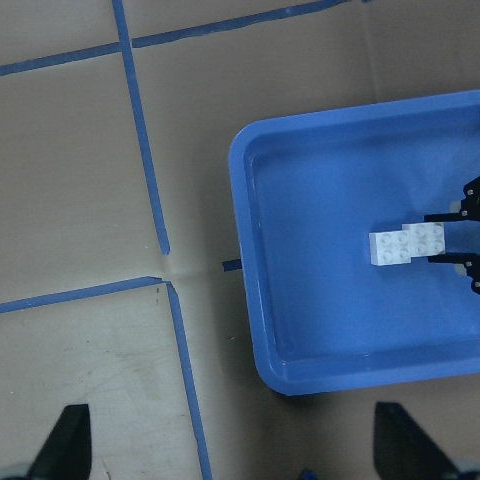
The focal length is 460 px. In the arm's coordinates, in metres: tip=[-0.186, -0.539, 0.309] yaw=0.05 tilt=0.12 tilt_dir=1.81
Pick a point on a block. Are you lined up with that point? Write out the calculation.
Block: at (388, 245)
Spot straight below the gripper: (220, 299)
Error right in the picture ~ 0.163 m
Error up in the picture ~ 0.053 m
Picture right, in the arm's axes = (cos(yaw), sin(yaw)) = (cos(0.05), sin(0.05)) = (0.999, 0.050)
Picture up, in the arm's axes = (-sin(yaw), cos(yaw)) = (-0.050, 0.999)
Move = error right * picture right + error up * picture up = 0.163 * (0.999, 0.050) + 0.053 * (-0.050, 0.999) = (0.160, 0.061) m
Goal = tip + move = (-0.186, -0.539) + (0.160, 0.061) = (-0.026, -0.478) m
Distance to move = sqrt(0.160**2 + 0.061**2) = 0.171 m
Lined up (within 0.02 m)? 0.171 >= 0.02, so no
